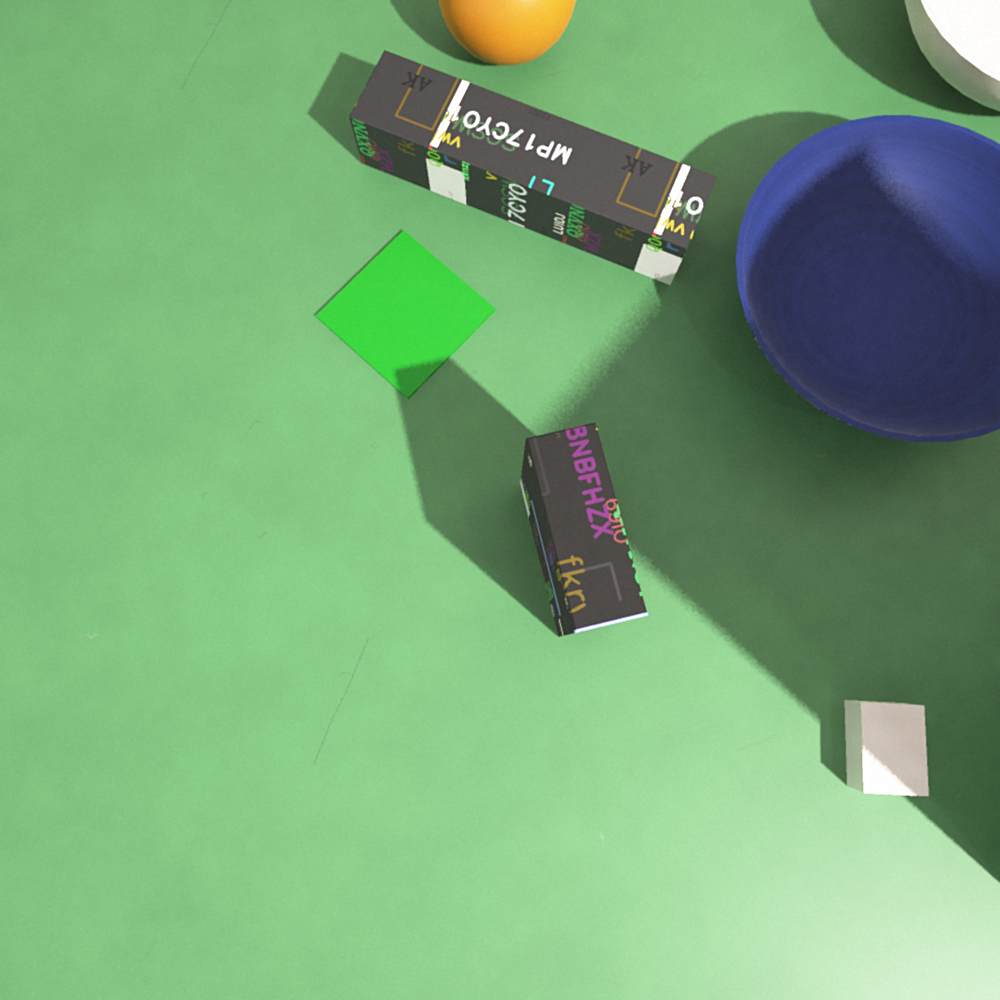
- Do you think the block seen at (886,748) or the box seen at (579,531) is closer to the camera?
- The box
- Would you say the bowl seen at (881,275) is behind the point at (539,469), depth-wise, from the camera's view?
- Yep
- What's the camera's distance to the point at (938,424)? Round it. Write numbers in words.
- Thirty-seven centimetres
